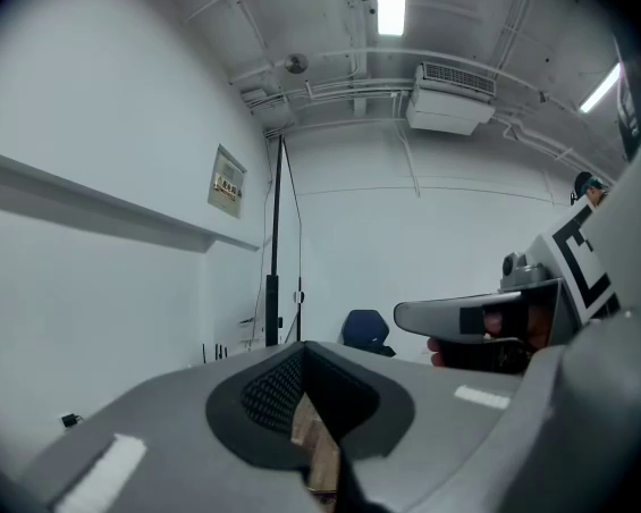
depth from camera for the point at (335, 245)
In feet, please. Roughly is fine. Roughly 6 feet.
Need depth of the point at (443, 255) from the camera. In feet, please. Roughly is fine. Roughly 6 feet.
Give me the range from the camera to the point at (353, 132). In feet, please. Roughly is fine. Roughly 7 feet.
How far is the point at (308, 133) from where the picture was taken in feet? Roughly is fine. Roughly 7 feet.
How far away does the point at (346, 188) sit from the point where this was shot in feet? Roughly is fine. Roughly 6 feet.
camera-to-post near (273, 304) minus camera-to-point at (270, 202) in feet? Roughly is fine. Roughly -5 feet.
